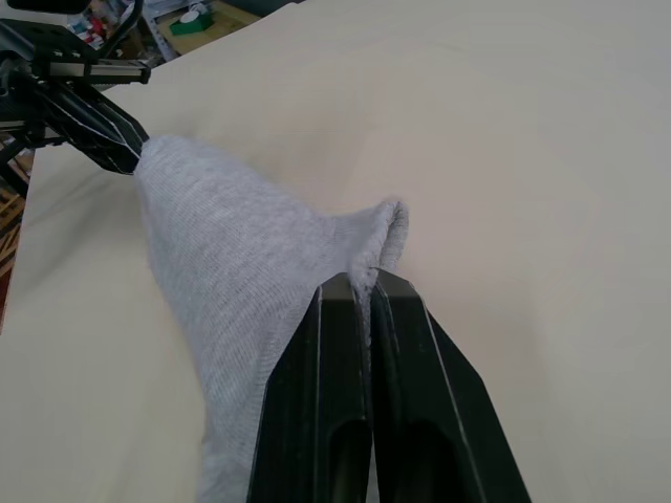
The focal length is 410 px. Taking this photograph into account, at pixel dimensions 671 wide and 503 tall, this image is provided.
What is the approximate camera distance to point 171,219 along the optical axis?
18.0 cm

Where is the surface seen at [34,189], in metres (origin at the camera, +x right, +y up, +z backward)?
(-0.306, 0.059, -0.414)

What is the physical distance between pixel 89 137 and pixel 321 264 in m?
0.17

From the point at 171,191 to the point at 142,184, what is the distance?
2.3 cm

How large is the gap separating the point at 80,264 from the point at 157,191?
0.14 metres

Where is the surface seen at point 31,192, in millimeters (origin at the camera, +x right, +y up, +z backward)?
(-305, 56, -409)

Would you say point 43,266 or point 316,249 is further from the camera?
point 43,266

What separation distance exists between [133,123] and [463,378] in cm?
22.1

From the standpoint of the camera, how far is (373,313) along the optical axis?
78mm

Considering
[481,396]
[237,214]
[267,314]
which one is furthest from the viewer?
[237,214]

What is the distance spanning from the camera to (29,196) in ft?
1.33

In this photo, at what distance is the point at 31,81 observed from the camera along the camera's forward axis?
20.6 centimetres

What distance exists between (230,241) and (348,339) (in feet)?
0.31

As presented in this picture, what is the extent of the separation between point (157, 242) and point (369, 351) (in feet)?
0.48

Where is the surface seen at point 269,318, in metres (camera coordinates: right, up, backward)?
(-0.018, -0.019, -0.111)

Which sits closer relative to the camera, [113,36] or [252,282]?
[252,282]

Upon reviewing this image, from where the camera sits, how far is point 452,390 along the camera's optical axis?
0.202 ft

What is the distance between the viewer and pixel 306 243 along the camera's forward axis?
5.45 inches

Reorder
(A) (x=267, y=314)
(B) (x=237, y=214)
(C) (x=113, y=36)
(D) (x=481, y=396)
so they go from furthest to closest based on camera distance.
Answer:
(C) (x=113, y=36)
(B) (x=237, y=214)
(A) (x=267, y=314)
(D) (x=481, y=396)

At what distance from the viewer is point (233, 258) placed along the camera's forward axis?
143 millimetres

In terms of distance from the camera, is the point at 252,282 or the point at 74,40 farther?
the point at 74,40

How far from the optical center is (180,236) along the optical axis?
17.3cm

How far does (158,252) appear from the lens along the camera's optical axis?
0.621 feet
